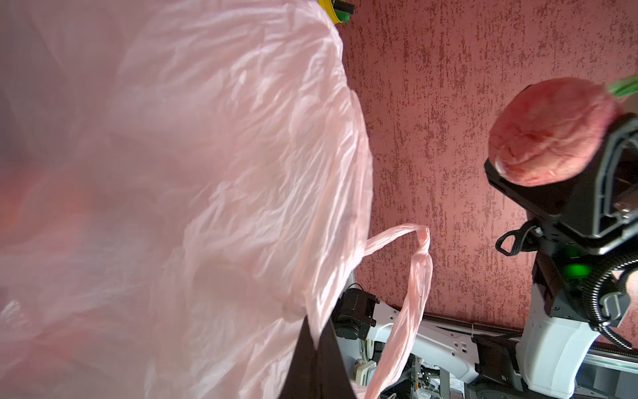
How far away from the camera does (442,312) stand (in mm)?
747

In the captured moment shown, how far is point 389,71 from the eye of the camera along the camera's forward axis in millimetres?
611

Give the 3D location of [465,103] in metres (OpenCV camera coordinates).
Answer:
(0.373, -0.220, 0.561)

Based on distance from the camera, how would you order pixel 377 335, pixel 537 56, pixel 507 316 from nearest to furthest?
1. pixel 377 335
2. pixel 537 56
3. pixel 507 316

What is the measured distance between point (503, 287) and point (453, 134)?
17.23 inches

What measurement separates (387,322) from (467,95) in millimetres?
533

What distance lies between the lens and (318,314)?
0.09m

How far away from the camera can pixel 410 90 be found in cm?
60.3

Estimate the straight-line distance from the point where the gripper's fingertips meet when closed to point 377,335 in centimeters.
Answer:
41.6

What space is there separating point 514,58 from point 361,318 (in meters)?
0.63

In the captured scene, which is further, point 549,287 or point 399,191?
point 399,191

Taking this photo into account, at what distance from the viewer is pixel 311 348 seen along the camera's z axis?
2.91 inches

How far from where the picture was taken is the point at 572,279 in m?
0.24

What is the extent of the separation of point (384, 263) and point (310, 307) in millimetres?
746

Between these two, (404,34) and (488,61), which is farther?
(404,34)

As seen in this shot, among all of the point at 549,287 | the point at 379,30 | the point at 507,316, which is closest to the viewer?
the point at 549,287

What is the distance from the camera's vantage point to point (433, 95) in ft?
1.92

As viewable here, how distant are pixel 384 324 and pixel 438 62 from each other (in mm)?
588

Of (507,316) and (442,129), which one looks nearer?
(442,129)

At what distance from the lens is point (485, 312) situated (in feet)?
2.25

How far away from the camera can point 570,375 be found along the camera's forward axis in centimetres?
28.6

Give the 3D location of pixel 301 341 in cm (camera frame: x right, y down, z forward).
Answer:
(-0.5, 4.6, 7.7)

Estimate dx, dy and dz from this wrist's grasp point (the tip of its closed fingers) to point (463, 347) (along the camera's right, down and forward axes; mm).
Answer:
(261, 199, 302)

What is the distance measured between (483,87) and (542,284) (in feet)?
1.49

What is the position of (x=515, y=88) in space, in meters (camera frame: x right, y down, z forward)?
(0.458, -0.236, 0.515)

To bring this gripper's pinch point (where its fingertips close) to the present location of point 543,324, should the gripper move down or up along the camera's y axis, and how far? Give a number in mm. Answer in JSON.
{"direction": "down", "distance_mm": 95}
